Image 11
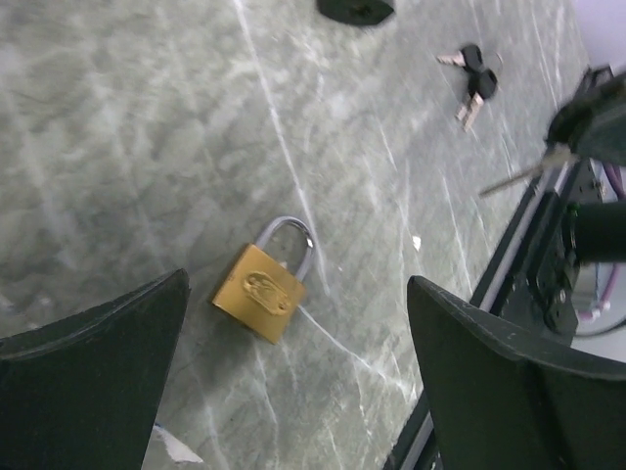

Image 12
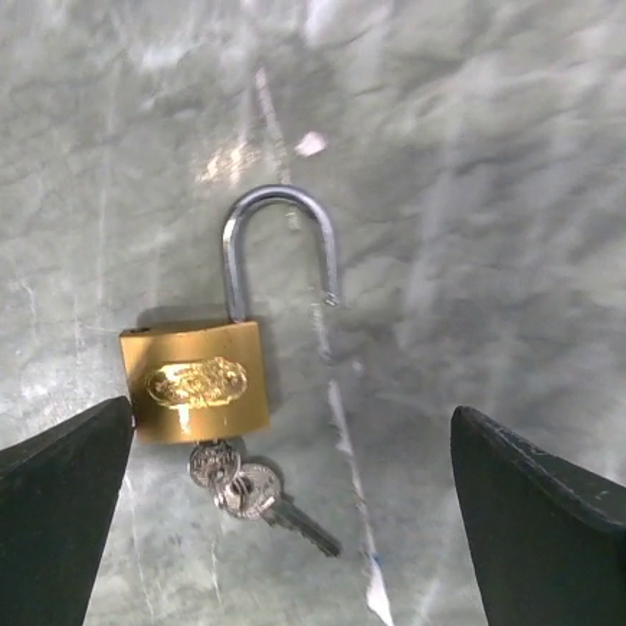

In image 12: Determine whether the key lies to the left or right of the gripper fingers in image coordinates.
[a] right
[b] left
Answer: b
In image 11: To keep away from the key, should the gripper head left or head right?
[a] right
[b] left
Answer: b
